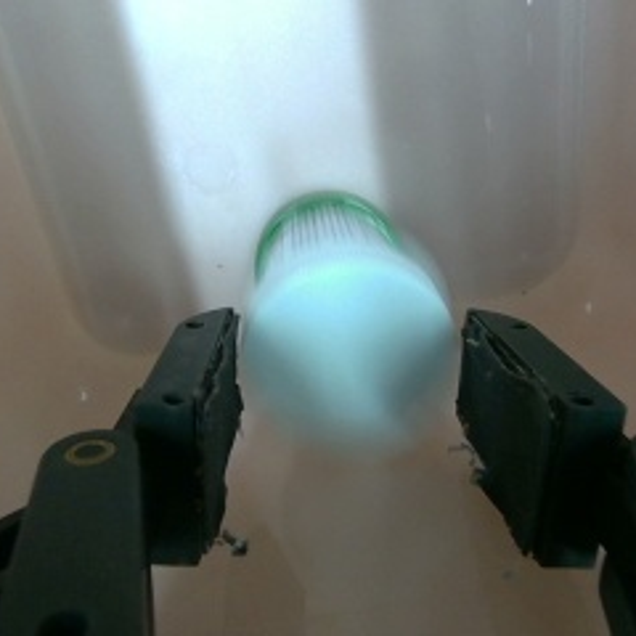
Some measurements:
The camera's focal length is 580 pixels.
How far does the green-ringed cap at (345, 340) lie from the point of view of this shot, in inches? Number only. 4.4
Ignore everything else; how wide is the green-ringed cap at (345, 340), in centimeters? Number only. 3.6
